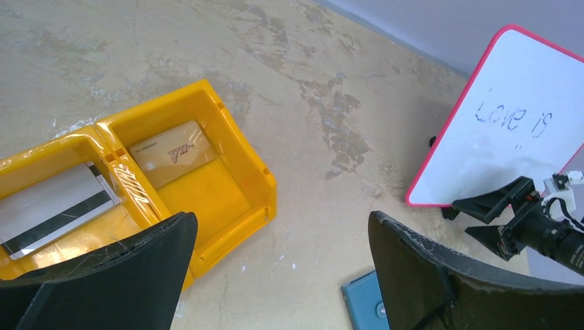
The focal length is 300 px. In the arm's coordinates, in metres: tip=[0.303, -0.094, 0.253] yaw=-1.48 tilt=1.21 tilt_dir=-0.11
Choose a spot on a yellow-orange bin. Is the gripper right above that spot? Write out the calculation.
Yellow-orange bin: at (226, 190)
Spot straight below the gripper: (193, 245)
Offset right in the image: about 0.032 m
Offset up in the image: about 0.069 m
Image right, in the arm's axes = (cos(yaw), sin(yaw)) = (cos(-1.48), sin(-1.48)) = (0.091, -0.996)
Image up, in the arm's axes = (-sin(yaw), cos(yaw)) = (0.996, 0.091)
Move = offset right * image right + offset up * image up = 0.032 * (0.091, -0.996) + 0.069 * (0.996, 0.091) = (0.072, -0.026) m
Target = tip + move = (0.303, -0.094) + (0.072, -0.026) = (0.375, -0.120) m
Length of the move = sqrt(0.072^2 + (-0.026)^2) = 0.077 m
Lined up (within 0.02 m)? 0.077 >= 0.02, so no
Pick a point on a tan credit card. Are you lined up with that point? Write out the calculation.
Tan credit card: at (175, 151)
Spot straight below the gripper: (193, 245)
Offset right in the image: about -0.035 m
Offset up in the image: about 0.108 m
Image right, in the arm's axes = (cos(yaw), sin(yaw)) = (cos(-1.48), sin(-1.48)) = (0.091, -0.996)
Image up, in the arm's axes = (-sin(yaw), cos(yaw)) = (0.996, 0.091)
Move = offset right * image right + offset up * image up = -0.035 * (0.091, -0.996) + 0.108 * (0.996, 0.091) = (0.104, 0.045) m
Target = tip + move = (0.303, -0.094) + (0.104, 0.045) = (0.407, -0.049) m
Length of the move = sqrt(0.104^2 + 0.045^2) = 0.113 m
Lined up (within 0.02 m)? 0.113 >= 0.02, so no
